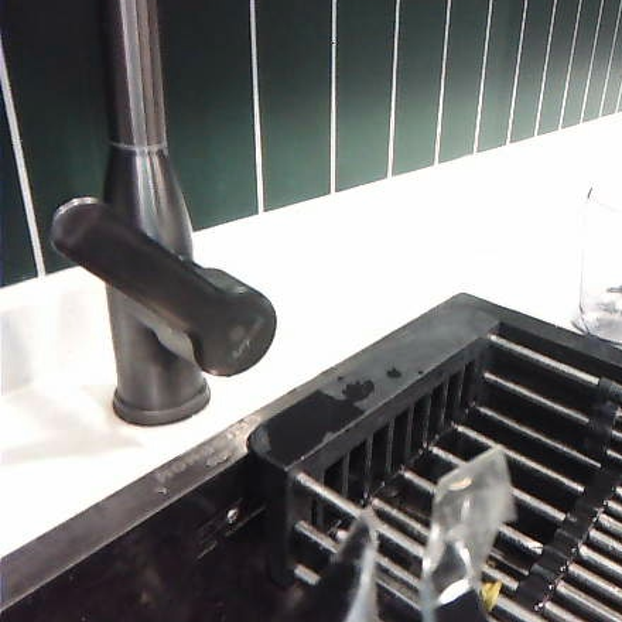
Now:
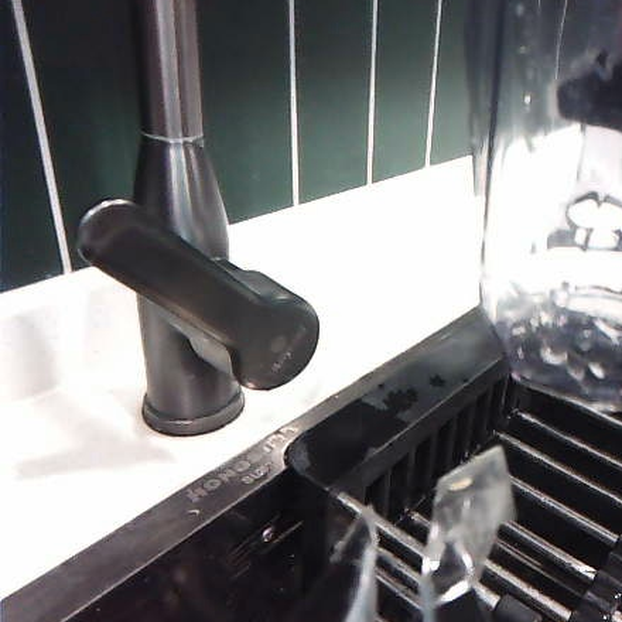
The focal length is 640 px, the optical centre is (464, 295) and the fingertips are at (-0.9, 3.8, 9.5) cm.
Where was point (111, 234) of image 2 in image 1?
[81, 229]
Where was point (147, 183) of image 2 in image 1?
[116, 187]
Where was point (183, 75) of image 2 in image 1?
[147, 89]
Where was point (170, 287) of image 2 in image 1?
[136, 279]
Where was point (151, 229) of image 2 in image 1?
[119, 226]
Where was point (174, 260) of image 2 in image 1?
[140, 255]
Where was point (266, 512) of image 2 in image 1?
[230, 494]
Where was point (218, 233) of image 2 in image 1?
[181, 233]
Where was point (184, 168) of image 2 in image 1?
[149, 174]
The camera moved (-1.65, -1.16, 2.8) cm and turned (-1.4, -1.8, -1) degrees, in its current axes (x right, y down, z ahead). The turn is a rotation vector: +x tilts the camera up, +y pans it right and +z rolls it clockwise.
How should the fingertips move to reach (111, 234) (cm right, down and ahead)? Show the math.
Same point in image 1: (81, 229)
Lens distortion: small
Corrected for the turn = (81, 229) rotated by (1.4, 1.8, 1) degrees = (108, 208)
Shift in y = 208 − 234 = -26 px
Pixels from centre = 208 − 295 = -87 px
Depth = (focal length × move down − pixels from centre × move ahead) / shift = (640 × (-1.16) − (-87) × 2.8) / (-26) = (-742.4 − (-243.6)) / (-26) = -498.8 / (-26) = 19.2 cm
Right of the camera = (x − centre x) × depth / focal length = (111 − 464) × 19.2 / 640 = -10.6 cm
Down from the camera = (y − centre y) × depth / focal length = (234 − 295) × 19.2 / 640 = -1.8 cm
Offset = (right, down, depth) − fingertips = (-10.6, -1.8, 19.2) − (-0.9, 3.8, 9.5) = (-9.7, -5.6, 9.7) cm
Would the fingertips close on that exact spot? no
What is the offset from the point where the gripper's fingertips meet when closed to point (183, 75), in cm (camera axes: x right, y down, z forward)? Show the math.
Same point in image 1: (147, 89)
Lens distortion: small
Corrected for the turn = (147, 89) rotated by (1.4, 1.8, 1) degrees = (173, 69)
Shift in x = 173 − 183 = -10 px
Pixels from centre = 173 − 464 = -291 px
Depth = (focal length × move right − pixels from centre × move ahead) / shift = (640 × (-1.65) − (-291) × 2.8) / (-10) = (-1056 − (-814.8)) / (-10) = -241.2 / (-10) = 24.1 cm
Right of the camera = (x − centre x) × depth / focal length = (183 − 464) × 24.1 / 640 = -10.6 cm
Down from the camera = (y − centre y) × depth / focal length = (75 − 295) × 24.1 / 640 = -8.3 cm
Offset = (right, down, depth) − fingertips = (-10.6, -8.3, 24.1) − (-0.9, 3.8, 9.5) = (-9.7, -12.1, 14.6) cm
Would the fingertips close on that exact spot? no
